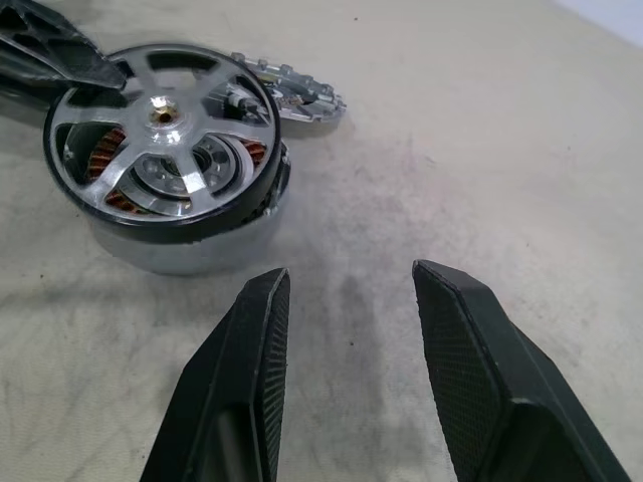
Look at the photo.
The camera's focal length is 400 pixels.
Please tell me whether the spot at [19, 46] or the spot at [547, 366] is farther from the camera.
=> spot at [19, 46]
What's the distance between the motor housing seen at [182, 252] and the spoked rotor seen at [162, 114]? Measure in millimetres.
=> 51
Give me the range from the camera to the motor housing seen at [182, 252]. Measure in millimetres.
=> 146
